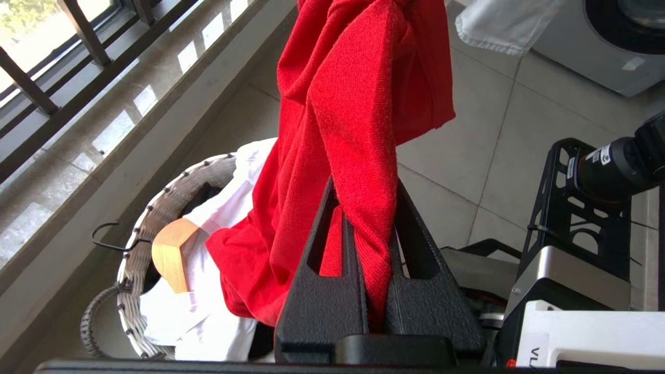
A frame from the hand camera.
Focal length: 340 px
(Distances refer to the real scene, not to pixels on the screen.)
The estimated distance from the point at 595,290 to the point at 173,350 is 66.2 centimeters.
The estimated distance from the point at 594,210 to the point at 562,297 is 16.8 centimeters.
